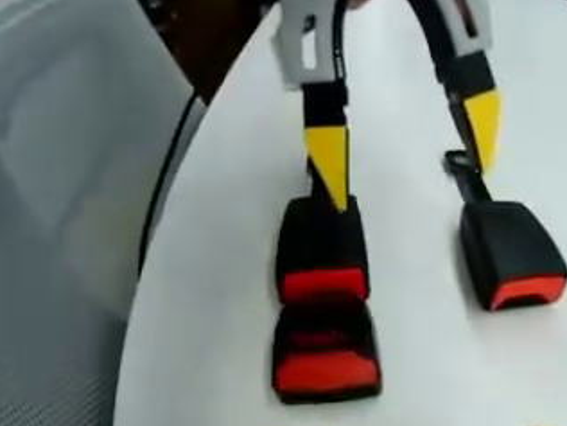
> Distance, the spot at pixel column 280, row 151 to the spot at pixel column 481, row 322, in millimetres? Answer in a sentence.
The Euclidean distance from the spot at pixel column 280, row 151 to the spot at pixel column 481, row 322 measures 217 millimeters.
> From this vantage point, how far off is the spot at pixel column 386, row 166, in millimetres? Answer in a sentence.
The camera sees the spot at pixel column 386, row 166 at a depth of 292 millimeters.
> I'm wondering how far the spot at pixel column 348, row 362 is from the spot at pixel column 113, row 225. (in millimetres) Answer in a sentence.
The vector from the spot at pixel column 113, row 225 to the spot at pixel column 348, row 362 has a length of 212 millimeters.
